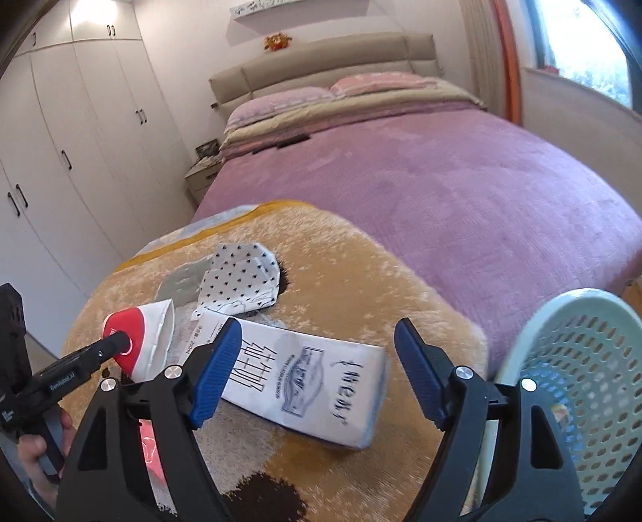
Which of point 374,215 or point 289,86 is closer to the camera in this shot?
point 374,215

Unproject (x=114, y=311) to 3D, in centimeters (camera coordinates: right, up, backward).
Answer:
(-29.8, -7.3, -25.9)

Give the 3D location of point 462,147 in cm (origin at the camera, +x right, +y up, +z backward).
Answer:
(54.6, 43.9, -77.2)

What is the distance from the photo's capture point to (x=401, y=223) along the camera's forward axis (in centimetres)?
53.5

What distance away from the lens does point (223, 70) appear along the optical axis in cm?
151.3

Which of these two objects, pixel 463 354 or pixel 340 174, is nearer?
pixel 463 354

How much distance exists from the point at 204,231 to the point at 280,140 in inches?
44.66

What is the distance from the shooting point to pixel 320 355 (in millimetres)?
124

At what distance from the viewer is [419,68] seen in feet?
4.86

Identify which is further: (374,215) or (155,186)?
(155,186)

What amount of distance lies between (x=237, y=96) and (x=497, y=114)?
222.0 centimetres

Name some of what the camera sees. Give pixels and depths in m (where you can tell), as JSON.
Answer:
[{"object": "purple bedspread", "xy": [441, 180], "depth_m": 0.627}, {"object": "white milk carton", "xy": [305, 382], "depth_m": 0.117}, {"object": "crumpled heart-print wrapper", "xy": [241, 284], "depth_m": 0.218}, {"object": "pale green perforated basket", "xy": [574, 382]}]

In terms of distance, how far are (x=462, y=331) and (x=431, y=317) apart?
0.093 feet

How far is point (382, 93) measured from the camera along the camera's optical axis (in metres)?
1.20

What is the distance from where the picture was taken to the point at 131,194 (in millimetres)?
1211

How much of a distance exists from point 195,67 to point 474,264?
2.40 m

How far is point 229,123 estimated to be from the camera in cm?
131.6

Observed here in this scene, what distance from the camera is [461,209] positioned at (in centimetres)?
52.0
